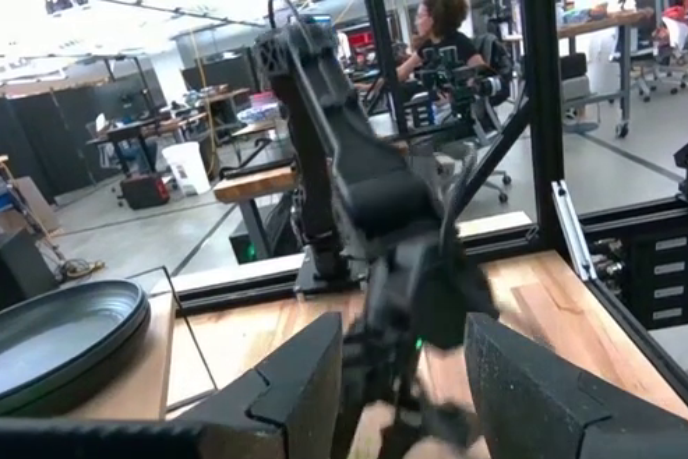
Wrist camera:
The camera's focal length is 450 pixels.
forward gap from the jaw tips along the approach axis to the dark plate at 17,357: 25.0 centimeters.
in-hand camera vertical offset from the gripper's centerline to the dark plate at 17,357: Down 16.9 centimeters.
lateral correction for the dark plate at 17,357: Left.
